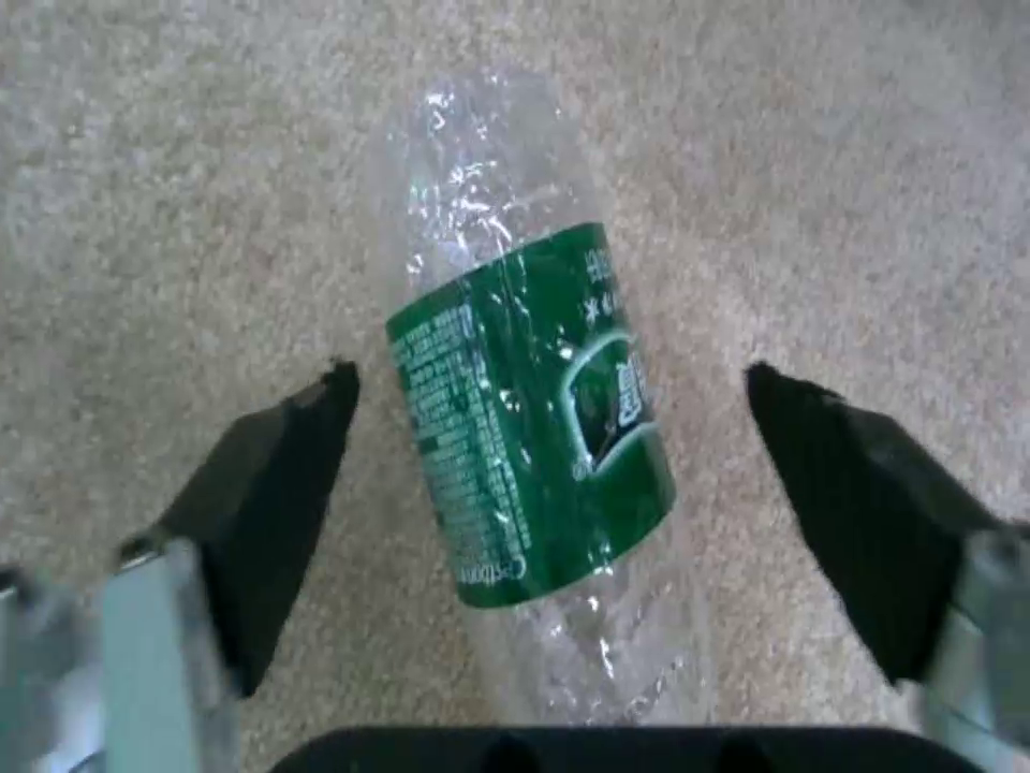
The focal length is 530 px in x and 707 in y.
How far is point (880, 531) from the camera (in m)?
0.087
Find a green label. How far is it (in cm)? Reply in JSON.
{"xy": [516, 361], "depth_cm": 10.8}
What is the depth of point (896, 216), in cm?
22.1
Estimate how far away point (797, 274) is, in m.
0.204
